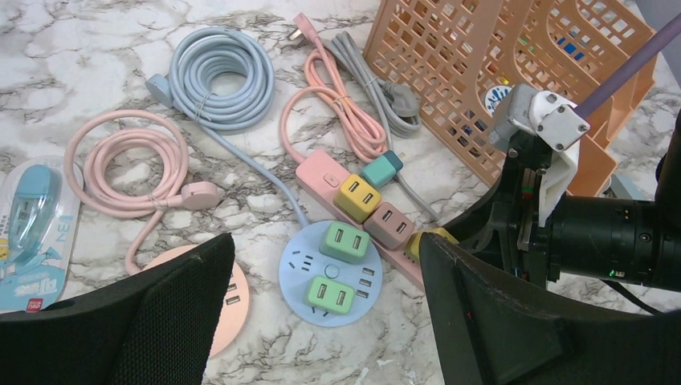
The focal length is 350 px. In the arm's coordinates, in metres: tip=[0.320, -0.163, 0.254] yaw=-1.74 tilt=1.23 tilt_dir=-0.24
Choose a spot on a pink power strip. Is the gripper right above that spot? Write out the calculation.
Pink power strip: at (322, 174)
Spot straight below the gripper: (292, 287)
Gap right in the picture ≈ 0.029 m
Gap up in the picture ≈ 0.124 m
Picture right, in the arm's axes = (cos(yaw), sin(yaw)) = (cos(-1.74), sin(-1.74)) = (-0.168, -0.986)
Picture up, in the arm's axes = (-sin(yaw), cos(yaw)) = (0.986, -0.168)
Move = gap right × picture right + gap up × picture up = 0.029 × (-0.168, -0.986) + 0.124 × (0.986, -0.168) = (0.117, -0.049) m
New position = tip + move = (0.320, -0.163) + (0.117, -0.049) = (0.437, -0.212) m
Length of the move = √(0.117² + (-0.049)²) = 0.127 m
Lined up (within 0.02 m)? 0.127 ≥ 0.02, so no
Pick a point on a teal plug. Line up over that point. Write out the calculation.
Teal plug: at (329, 297)
Spot straight below the gripper: (292, 287)
Gap right in the picture ≈ 0.029 m
Gap up in the picture ≈ -0.012 m
Picture right, in the arm's axes = (cos(yaw), sin(yaw)) = (cos(-1.74), sin(-1.74)) = (-0.168, -0.986)
Picture up, in the arm's axes = (-sin(yaw), cos(yaw)) = (0.986, -0.168)
Move = gap right × picture right + gap up × picture up = 0.029 × (-0.168, -0.986) + (-0.012) × (0.986, -0.168) = (-0.017, -0.027) m
New position = tip + move = (0.320, -0.163) + (-0.017, -0.027) = (0.303, -0.190) m
Length of the move = √((-0.017)² + (-0.027)²) = 0.032 m
Already lined up (within 0.02 m)? 0.032 ≥ 0.02, so no
